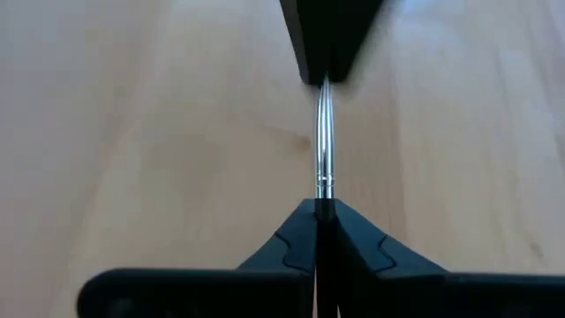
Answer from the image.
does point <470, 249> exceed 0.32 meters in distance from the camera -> no
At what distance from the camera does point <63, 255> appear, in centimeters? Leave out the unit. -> 11
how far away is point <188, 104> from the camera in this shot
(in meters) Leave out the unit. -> 0.14
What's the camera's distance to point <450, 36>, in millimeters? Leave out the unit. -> 188
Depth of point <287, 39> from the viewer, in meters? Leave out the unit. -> 0.17
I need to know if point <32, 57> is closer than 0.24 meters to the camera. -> yes
